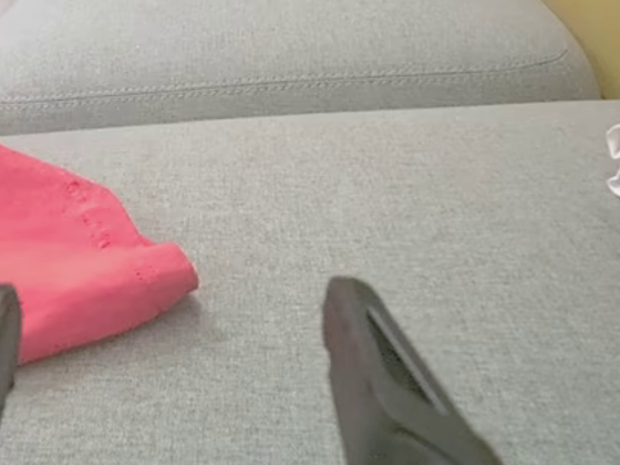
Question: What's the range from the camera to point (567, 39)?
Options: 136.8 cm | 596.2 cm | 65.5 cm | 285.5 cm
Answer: 65.5 cm

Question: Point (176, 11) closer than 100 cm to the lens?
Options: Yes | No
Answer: Yes

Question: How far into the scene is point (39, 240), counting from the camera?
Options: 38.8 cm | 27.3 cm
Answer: 27.3 cm

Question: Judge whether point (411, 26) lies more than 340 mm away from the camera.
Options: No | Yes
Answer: Yes

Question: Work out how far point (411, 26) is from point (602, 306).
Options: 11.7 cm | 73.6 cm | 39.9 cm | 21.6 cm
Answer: 39.9 cm

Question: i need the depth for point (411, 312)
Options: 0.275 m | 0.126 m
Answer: 0.275 m

